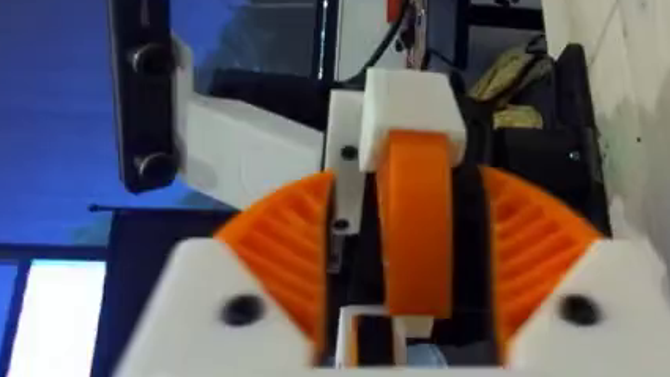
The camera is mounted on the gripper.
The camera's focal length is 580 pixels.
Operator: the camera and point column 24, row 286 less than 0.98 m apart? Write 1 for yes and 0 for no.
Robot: 0
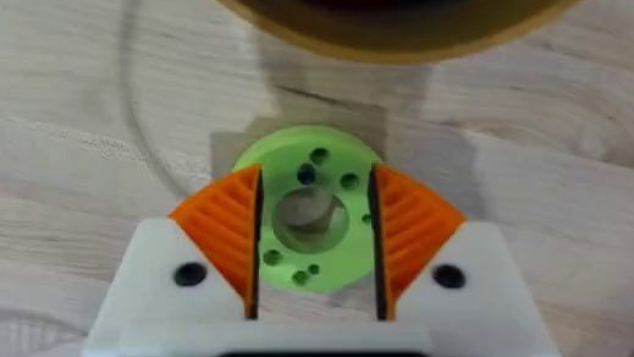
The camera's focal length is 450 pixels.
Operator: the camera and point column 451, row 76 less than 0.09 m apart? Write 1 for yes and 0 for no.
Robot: 0
